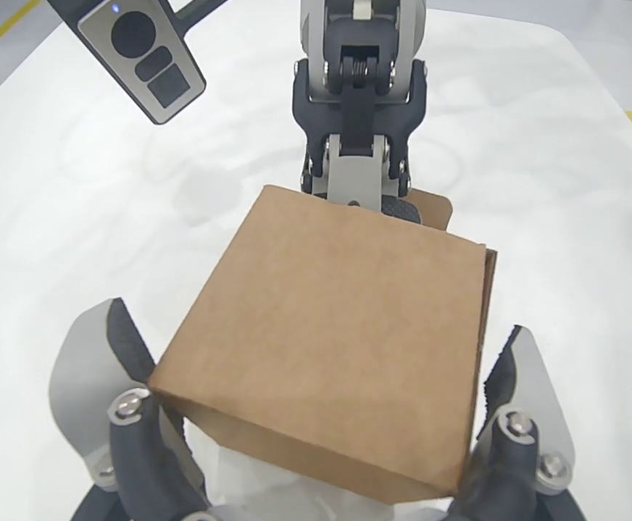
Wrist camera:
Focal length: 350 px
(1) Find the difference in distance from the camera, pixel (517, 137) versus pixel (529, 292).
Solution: Around 97 millimetres deeper.
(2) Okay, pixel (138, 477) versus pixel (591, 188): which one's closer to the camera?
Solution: Closer: pixel (138, 477)
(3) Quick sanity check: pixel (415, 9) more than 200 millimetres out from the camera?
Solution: Nope
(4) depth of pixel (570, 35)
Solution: Roughly 1853 millimetres from the viewpoint.
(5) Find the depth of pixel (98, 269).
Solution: Roughly 205 millimetres from the viewpoint.
